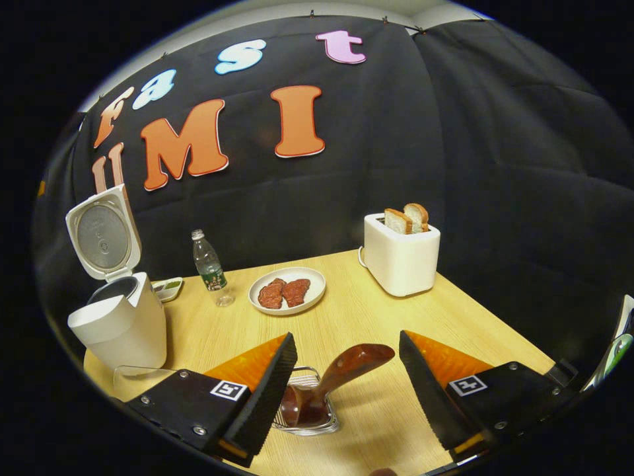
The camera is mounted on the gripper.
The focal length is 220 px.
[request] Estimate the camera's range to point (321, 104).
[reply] 567 mm
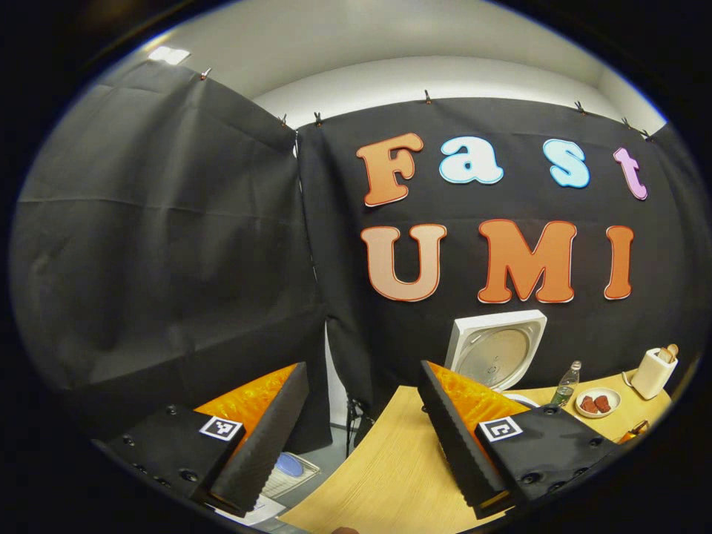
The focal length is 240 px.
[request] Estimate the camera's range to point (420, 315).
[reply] 821 mm
